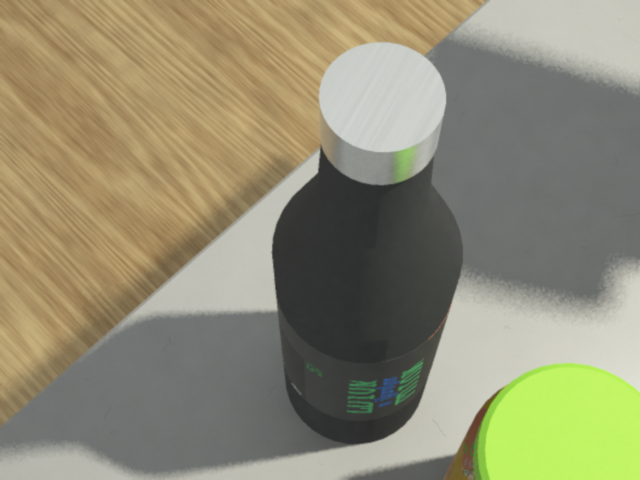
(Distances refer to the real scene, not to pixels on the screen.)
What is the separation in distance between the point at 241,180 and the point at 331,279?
2.890ft

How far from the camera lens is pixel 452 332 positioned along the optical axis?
0.481m

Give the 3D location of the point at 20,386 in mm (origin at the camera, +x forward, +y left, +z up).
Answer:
(1101, 298, -146)

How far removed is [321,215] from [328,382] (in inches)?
3.79

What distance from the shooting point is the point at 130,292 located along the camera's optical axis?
1.141 m

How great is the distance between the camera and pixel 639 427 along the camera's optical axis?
0.335 meters

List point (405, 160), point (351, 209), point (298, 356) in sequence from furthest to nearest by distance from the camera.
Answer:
point (298, 356) > point (351, 209) > point (405, 160)

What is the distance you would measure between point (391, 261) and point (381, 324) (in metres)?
0.028

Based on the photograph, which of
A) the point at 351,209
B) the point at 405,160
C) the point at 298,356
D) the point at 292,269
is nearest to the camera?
the point at 405,160

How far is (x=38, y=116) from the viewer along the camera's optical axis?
1.223 metres

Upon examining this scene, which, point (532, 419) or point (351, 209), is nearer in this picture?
point (351, 209)

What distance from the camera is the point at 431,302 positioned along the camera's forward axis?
0.332 m

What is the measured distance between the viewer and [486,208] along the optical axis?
0.504m

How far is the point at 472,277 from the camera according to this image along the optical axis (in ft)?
1.610

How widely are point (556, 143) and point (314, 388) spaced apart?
0.622 feet

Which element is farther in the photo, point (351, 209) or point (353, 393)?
point (353, 393)

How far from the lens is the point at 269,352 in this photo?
477 millimetres

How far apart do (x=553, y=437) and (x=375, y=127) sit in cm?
12.8

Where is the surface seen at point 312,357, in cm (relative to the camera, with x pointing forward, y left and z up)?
(36.8, 0.2, -3.9)

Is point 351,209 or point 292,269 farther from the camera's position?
point 292,269

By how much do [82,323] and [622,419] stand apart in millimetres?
859

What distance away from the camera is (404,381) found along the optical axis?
389 millimetres

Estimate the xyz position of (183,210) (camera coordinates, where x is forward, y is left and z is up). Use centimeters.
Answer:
(117.8, 14.5, 3.1)
